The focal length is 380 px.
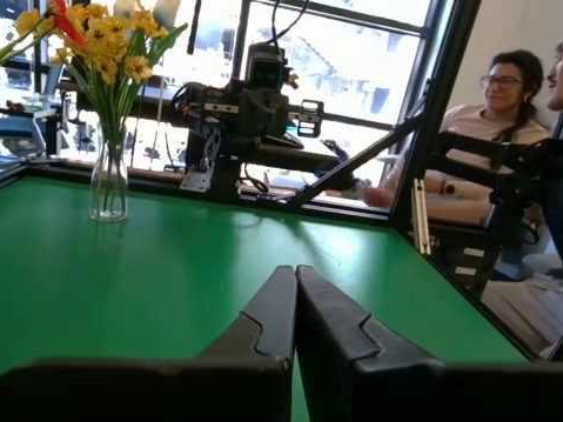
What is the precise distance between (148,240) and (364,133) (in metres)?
3.362

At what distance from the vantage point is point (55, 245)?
1.519 ft

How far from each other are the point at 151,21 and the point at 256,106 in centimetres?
16.7

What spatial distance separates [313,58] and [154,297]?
336.5 centimetres

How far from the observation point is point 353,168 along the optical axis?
2.445ft

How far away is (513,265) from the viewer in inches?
33.94

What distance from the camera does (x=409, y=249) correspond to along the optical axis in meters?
0.691

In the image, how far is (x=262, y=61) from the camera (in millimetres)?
565

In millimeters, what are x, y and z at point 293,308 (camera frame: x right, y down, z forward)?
(2, 19, 75)

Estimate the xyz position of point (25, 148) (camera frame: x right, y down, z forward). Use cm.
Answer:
(-187.9, -45.7, 267.5)

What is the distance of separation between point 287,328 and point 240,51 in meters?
3.478

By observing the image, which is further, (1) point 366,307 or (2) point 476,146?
(2) point 476,146

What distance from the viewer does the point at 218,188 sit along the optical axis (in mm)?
730

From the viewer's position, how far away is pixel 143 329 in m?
0.351

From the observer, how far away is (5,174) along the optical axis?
613mm

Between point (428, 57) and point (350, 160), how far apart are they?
3.098 m

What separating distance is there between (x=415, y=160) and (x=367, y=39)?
9.979ft

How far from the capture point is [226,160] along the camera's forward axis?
71.0cm

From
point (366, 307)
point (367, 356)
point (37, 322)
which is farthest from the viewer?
point (366, 307)

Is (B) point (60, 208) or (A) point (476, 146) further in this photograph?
(A) point (476, 146)

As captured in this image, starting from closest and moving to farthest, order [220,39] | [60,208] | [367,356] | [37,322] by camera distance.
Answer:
[367,356]
[37,322]
[60,208]
[220,39]

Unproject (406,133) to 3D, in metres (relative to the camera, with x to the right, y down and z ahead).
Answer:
(0.232, -0.145, 0.726)

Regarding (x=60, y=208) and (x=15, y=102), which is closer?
(x=60, y=208)
